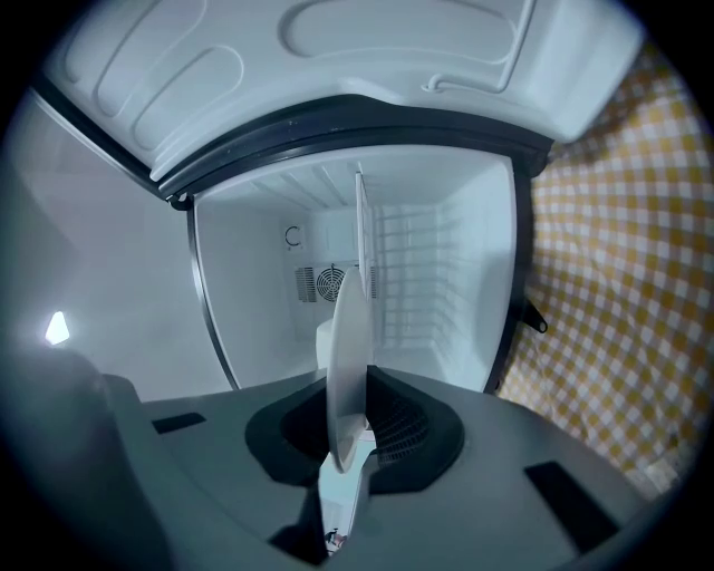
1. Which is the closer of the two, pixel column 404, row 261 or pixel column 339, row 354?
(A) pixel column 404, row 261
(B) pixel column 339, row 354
B
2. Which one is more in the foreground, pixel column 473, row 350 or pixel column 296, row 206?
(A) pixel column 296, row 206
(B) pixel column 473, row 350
B
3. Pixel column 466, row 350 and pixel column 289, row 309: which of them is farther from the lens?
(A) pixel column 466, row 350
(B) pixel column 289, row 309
B
